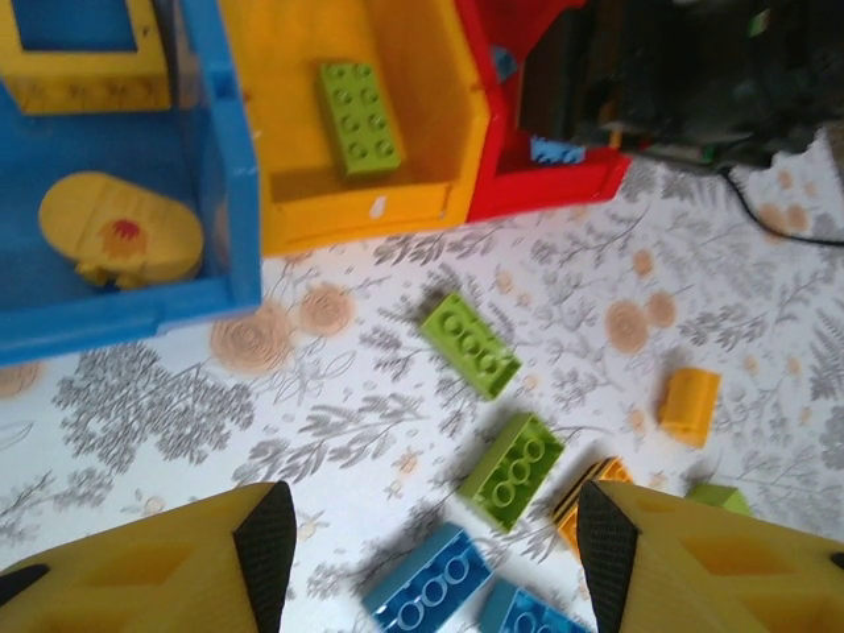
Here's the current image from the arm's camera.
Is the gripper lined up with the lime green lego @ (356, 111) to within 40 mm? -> No.
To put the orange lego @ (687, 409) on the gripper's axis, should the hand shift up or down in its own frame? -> Down.
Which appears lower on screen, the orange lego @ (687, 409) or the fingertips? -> The fingertips.
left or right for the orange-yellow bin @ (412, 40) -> Left.
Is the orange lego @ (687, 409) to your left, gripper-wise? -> No.
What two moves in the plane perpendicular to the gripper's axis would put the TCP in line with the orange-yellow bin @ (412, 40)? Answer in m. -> 0.011 m to the left, then 0.087 m up.
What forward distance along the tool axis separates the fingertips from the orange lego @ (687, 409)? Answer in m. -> About 0.221 m.
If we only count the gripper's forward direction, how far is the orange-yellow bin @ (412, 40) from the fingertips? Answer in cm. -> About 25.2 cm.
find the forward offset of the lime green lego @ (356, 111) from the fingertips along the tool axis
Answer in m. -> About 0.241 m.
